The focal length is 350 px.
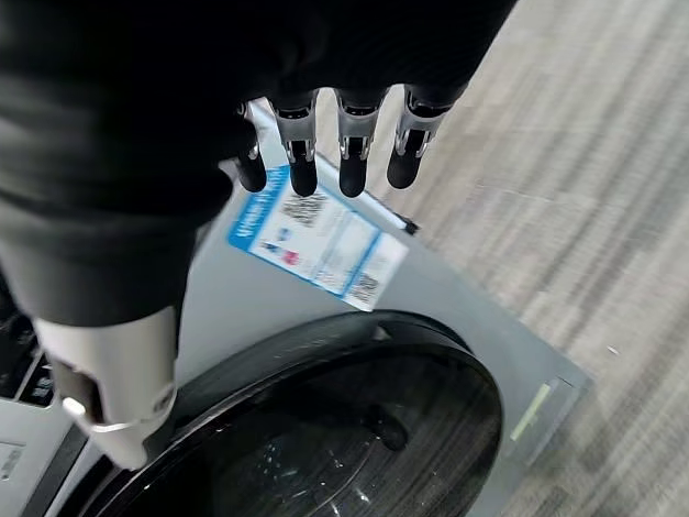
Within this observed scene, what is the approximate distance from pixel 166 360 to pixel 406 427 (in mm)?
350

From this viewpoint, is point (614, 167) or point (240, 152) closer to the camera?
point (240, 152)

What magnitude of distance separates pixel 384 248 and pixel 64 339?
25.5 centimetres

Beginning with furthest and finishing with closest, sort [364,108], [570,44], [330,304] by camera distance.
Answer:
1. [570,44]
2. [330,304]
3. [364,108]

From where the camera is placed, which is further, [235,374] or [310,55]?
[235,374]

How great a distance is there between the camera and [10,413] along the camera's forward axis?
0.19m

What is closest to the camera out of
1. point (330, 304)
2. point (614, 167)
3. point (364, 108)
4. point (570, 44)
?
point (364, 108)

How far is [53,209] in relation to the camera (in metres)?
0.05

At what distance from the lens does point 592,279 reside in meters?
0.67

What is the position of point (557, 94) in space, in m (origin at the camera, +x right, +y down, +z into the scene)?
(0.513, -0.395, 0.889)

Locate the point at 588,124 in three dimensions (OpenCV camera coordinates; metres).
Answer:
(0.531, -0.290, 0.804)

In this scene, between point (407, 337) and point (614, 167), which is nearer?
point (407, 337)

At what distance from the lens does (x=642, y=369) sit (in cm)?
56.8

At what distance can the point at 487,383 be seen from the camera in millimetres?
387

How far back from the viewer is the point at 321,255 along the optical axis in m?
0.27

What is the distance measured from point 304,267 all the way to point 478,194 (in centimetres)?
78.6

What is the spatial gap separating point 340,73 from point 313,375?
9.25 inches

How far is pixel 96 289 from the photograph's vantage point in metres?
0.06

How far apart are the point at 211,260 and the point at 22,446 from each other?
162mm

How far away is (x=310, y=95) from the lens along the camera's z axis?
10.4 cm

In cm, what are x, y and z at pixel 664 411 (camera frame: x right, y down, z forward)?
(47.4, 22.8, 52.8)

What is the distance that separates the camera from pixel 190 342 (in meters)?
0.24

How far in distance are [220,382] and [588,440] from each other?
2.042 ft
